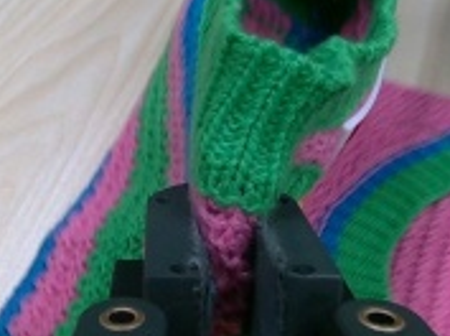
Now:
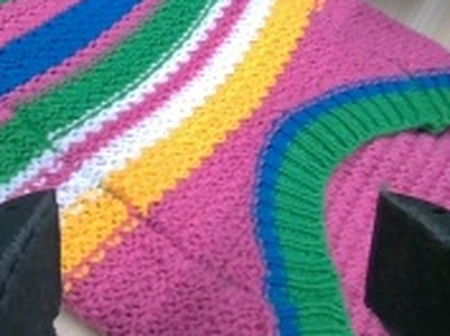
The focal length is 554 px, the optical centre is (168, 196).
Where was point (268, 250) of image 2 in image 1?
out of view
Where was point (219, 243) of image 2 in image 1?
out of view
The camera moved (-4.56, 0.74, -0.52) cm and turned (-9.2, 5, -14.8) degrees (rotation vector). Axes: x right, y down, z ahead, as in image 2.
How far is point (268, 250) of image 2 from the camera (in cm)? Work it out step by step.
Same point in image 1: out of view, so can't triangulate
Depth by eye ≈ 15.2 cm
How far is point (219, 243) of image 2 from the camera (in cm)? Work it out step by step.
Same point in image 1: out of view, so can't triangulate
Depth by eye ≈ 15.0 cm
